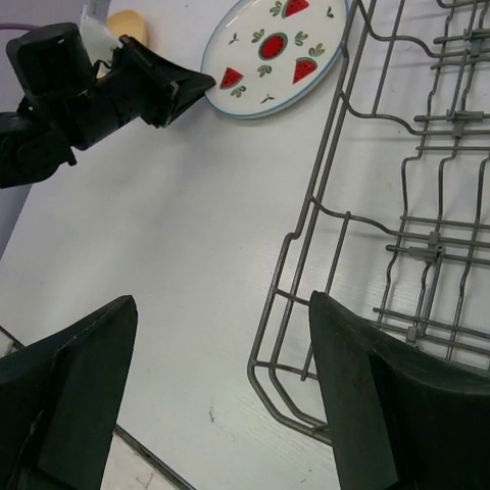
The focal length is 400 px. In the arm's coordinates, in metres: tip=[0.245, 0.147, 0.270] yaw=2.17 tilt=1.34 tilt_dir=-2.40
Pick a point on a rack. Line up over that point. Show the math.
Rack: pixel (467, 229)
Spot straight below the gripper: (389, 369)
Error right in the image ≈ 0.082 m
Error up in the image ≈ 0.105 m
Image right, in the arm's axes = (cos(yaw), sin(yaw)) = (cos(2.17), sin(2.17)) = (-0.564, 0.826)
Image up, in the arm's axes = (-sin(yaw), cos(yaw)) = (-0.826, -0.564)
Move = error right × image right + error up × image up = 0.082 × (-0.564, 0.826) + 0.105 × (-0.826, -0.564) = (-0.133, 0.009) m
Target = tip + move = (0.245, 0.147) + (-0.133, 0.009) = (0.112, 0.156) m
Length of the move = √((-0.133)² + 0.009²) = 0.133 m
Already lined up (within 0.02 m)? 0.133 ≥ 0.02, so no
